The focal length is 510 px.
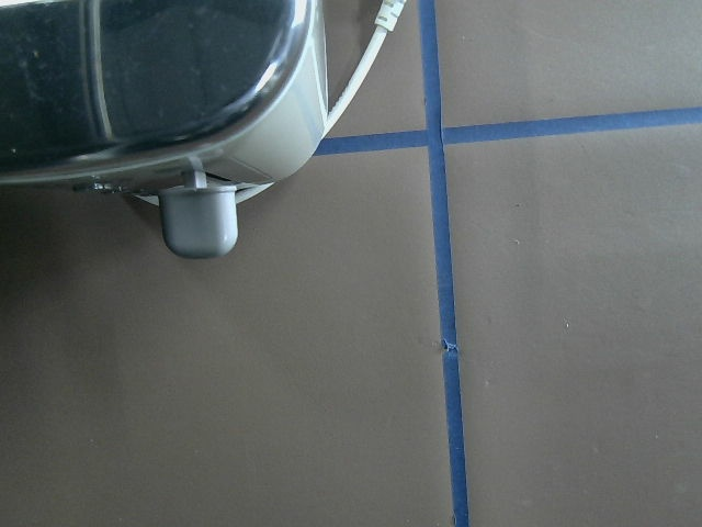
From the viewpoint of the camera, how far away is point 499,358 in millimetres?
333

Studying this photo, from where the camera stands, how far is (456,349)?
1.088 feet

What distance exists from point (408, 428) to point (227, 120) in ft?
0.840

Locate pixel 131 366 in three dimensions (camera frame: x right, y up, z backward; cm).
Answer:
(-14.2, -6.4, -33.0)

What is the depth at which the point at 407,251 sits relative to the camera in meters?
0.325

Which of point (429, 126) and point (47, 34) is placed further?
point (429, 126)

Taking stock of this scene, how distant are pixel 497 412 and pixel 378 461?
0.085 metres

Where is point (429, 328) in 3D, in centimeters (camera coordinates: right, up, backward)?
(5.0, -4.0, -33.0)

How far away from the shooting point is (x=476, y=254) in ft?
1.069

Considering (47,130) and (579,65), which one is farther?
(579,65)

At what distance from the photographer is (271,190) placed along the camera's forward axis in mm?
320

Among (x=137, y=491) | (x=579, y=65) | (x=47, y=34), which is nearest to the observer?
(x=47, y=34)

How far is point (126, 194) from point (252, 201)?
0.257 ft

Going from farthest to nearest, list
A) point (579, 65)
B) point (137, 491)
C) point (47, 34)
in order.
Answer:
1. point (137, 491)
2. point (579, 65)
3. point (47, 34)

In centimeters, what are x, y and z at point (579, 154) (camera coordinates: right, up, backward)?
(14.3, 7.0, -32.0)

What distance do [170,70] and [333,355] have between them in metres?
0.228

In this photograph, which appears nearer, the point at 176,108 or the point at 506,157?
the point at 176,108

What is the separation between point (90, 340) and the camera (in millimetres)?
327

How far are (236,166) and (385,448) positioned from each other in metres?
0.224

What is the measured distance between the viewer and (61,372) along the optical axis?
32.9 cm

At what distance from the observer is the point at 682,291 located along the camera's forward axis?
330 millimetres

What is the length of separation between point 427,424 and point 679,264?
0.193 meters

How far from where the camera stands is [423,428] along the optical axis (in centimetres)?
33.6
